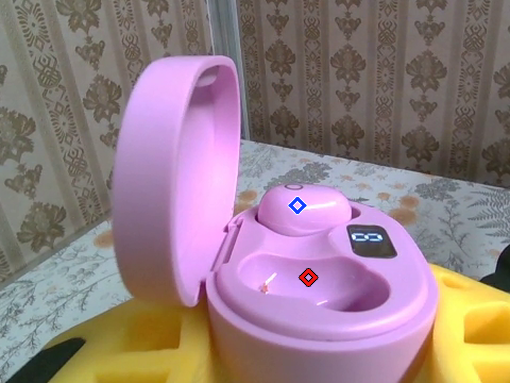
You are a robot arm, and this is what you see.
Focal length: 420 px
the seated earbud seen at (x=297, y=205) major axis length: 0.020 m
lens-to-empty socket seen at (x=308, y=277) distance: 0.073 m
